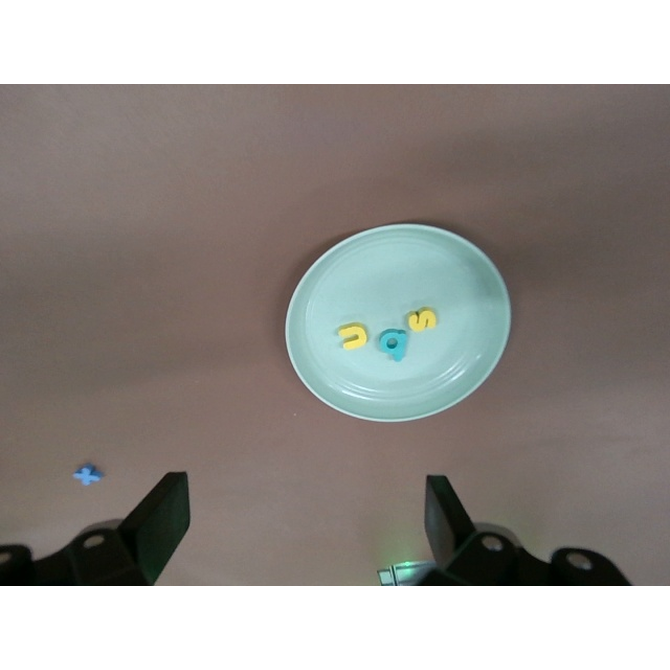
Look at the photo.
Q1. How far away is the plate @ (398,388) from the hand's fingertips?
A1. 25.9 centimeters

